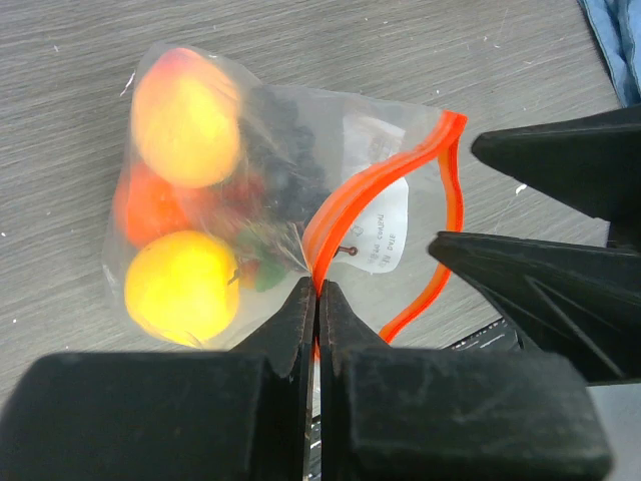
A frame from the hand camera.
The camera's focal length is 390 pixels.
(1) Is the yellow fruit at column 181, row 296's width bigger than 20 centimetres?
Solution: No.
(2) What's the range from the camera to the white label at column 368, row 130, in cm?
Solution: 39.4 centimetres.
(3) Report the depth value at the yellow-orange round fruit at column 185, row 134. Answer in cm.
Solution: 25.7 centimetres.
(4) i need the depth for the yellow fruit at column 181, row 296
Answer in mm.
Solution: 257 millimetres.
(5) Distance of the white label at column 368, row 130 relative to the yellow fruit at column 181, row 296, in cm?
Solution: 24.4 centimetres.
